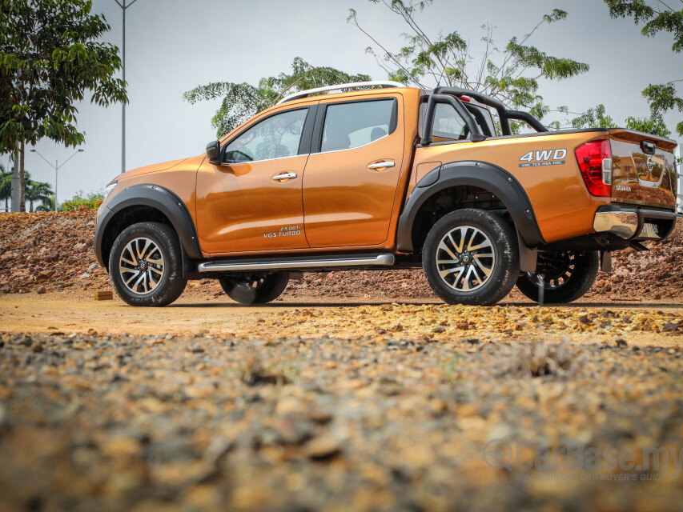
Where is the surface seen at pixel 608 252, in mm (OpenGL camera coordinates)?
(2809, 38, -7161)

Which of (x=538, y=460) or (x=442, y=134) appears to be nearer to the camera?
(x=538, y=460)

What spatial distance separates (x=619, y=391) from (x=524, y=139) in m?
3.94

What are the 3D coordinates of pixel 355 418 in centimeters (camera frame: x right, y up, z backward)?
(5, -52, -220)

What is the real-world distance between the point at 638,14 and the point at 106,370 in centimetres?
1892

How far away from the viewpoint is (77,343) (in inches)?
165

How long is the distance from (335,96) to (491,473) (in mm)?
6102

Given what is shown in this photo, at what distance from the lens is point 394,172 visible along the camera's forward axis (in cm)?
674

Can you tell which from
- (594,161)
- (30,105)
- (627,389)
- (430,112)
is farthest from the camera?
(30,105)

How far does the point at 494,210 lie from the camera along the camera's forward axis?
21.9 feet

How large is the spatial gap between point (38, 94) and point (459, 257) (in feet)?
48.0

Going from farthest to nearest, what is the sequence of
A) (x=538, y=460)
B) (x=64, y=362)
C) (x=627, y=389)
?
(x=64, y=362) > (x=627, y=389) > (x=538, y=460)

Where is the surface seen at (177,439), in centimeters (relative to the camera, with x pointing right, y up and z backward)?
(-47, -52, -196)

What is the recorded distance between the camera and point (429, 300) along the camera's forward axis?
390 inches

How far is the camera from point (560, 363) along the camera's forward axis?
3.15 meters

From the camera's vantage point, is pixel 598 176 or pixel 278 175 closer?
pixel 598 176

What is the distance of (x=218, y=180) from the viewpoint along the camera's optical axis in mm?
7758

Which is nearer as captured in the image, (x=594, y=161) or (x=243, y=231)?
(x=594, y=161)

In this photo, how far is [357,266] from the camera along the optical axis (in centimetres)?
697

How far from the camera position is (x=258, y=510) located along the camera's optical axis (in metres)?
1.51

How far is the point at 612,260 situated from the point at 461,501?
10.5 meters

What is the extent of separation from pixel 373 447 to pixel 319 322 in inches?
160

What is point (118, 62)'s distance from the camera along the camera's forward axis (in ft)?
59.3
